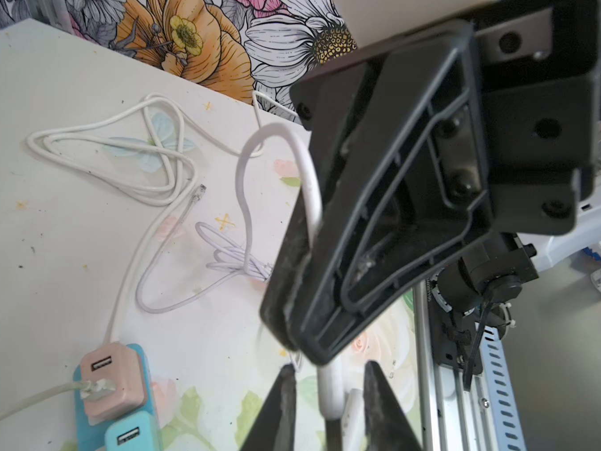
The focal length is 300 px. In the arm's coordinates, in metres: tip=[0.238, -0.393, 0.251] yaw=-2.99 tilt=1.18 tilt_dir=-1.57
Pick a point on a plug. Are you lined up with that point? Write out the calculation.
Plug: pixel (133, 441)
Spot straight below the gripper: (333, 381)
Error right in the picture ≈ -0.078 m
Error up in the picture ≈ -0.006 m
Picture right, in the arm's axes = (cos(yaw), sin(yaw)) = (cos(-2.99), sin(-2.99)) = (-0.989, -0.151)
Picture up, in the arm's axes = (-sin(yaw), cos(yaw)) = (0.151, -0.989)
Move = error right × picture right + error up × picture up = -0.078 × (-0.989, -0.151) + (-0.006) × (0.151, -0.989) = (0.076, 0.018) m
Goal = tip + move = (0.238, -0.393) + (0.076, 0.018) = (0.314, -0.375) m
Length of the move = √(0.076² + 0.018²) = 0.078 m
Lined up (within 0.02 m)? 0.078 ≥ 0.02, so no
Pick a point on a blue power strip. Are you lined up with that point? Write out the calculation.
Blue power strip: pixel (89, 434)
Spot straight below the gripper: (333, 381)
Error right in the picture ≈ -0.114 m
Error up in the picture ≈ -0.001 m
Picture right, in the arm's axes = (cos(yaw), sin(yaw)) = (cos(-2.99), sin(-2.99)) = (-0.989, -0.151)
Picture up, in the arm's axes = (-sin(yaw), cos(yaw)) = (0.151, -0.989)
Move = error right × picture right + error up × picture up = -0.114 × (-0.989, -0.151) + (-0.001) × (0.151, -0.989) = (0.113, 0.018) m
Goal = tip + move = (0.238, -0.393) + (0.113, 0.018) = (0.351, -0.375) m
Length of the move = √(0.113² + 0.018²) = 0.114 m
Lined up (within 0.02 m)? 0.114 ≥ 0.02, so no
